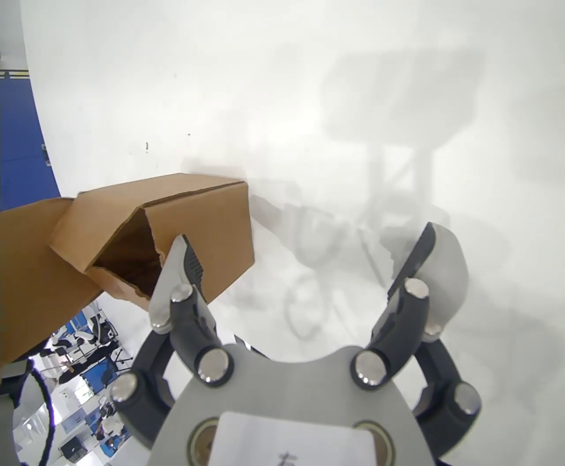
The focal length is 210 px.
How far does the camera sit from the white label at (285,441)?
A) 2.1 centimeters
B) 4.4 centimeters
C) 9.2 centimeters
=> B
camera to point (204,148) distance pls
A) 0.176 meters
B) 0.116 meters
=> A
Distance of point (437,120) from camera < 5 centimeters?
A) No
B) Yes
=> A
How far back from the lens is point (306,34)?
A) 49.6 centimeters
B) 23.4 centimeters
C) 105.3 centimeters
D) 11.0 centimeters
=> D
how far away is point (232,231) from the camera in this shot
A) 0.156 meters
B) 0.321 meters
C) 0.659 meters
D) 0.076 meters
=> A
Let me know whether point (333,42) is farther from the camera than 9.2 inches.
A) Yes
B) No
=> B
